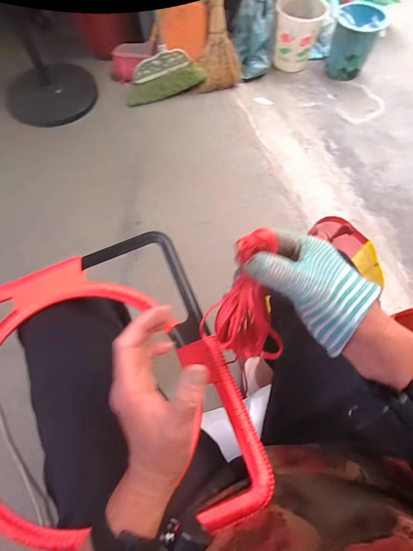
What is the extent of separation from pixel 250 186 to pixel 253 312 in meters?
0.947

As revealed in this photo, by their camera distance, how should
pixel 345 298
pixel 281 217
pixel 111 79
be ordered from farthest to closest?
pixel 111 79, pixel 281 217, pixel 345 298

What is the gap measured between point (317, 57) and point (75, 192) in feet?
4.738

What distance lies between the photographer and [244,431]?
30.6 cm

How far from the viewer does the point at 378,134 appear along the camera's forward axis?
4.206 ft

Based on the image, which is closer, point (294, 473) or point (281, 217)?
point (294, 473)

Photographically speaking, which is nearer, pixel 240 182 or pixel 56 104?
pixel 240 182

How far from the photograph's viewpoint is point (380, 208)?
1.114 metres

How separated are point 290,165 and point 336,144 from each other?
0.304m

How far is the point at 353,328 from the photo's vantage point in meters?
0.224

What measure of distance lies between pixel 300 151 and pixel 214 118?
39.8 cm

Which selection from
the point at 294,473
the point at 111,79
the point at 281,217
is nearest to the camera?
the point at 294,473

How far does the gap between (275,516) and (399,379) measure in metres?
0.165

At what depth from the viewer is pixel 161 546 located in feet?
0.817

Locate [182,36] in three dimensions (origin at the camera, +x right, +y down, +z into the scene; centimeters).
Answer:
(-9.8, -97.9, 117.6)

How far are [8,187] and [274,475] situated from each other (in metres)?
1.269

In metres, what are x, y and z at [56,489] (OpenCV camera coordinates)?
(-0.165, 0.235, 0.317)

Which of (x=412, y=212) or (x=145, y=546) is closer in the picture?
(x=145, y=546)

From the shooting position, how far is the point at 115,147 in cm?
119.6

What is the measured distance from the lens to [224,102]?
129.2 cm

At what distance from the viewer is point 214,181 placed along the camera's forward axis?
3.622 ft

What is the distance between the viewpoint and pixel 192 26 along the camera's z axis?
117.0 cm

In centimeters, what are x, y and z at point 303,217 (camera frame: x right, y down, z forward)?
(36.9, -21.9, 107.3)
